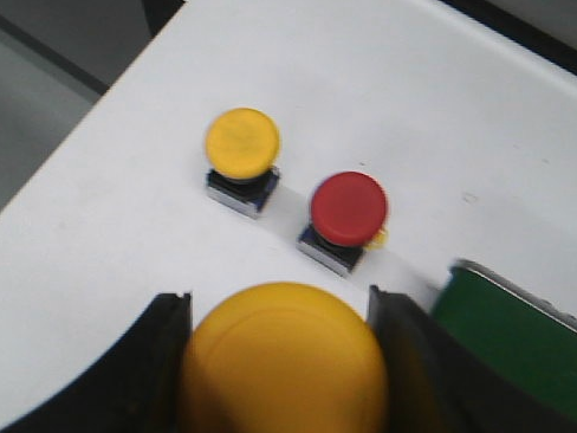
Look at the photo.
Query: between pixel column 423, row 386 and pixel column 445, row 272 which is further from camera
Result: pixel column 445, row 272
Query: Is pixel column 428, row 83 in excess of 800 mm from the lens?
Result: No.
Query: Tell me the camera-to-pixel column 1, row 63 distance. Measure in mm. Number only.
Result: 1184
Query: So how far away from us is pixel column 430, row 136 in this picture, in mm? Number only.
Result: 375
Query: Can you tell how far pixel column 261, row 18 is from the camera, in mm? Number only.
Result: 393
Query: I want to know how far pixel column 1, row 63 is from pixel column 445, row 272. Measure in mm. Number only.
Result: 1134
